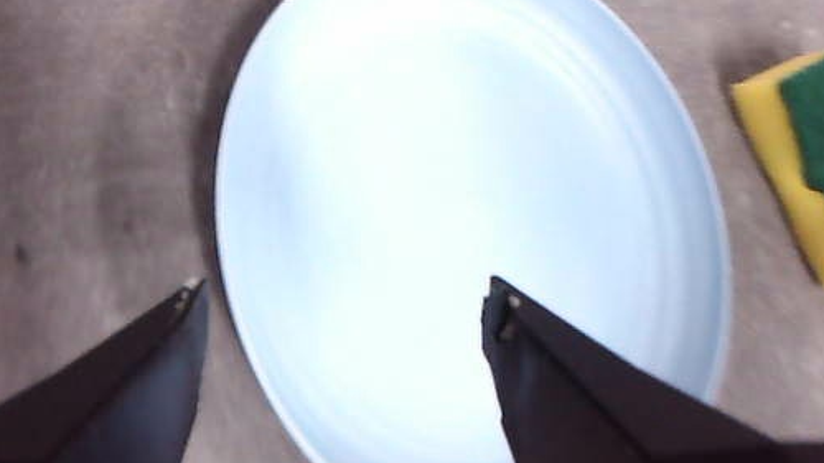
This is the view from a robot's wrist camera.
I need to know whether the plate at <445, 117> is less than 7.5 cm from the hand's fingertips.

No.

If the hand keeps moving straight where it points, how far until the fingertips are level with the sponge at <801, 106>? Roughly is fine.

About 0.21 m, forward only.

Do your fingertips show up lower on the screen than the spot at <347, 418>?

No.

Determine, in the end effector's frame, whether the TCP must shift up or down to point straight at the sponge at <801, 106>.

Shift down.

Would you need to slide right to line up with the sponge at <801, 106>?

Yes.

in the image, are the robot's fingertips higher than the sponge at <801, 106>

No.

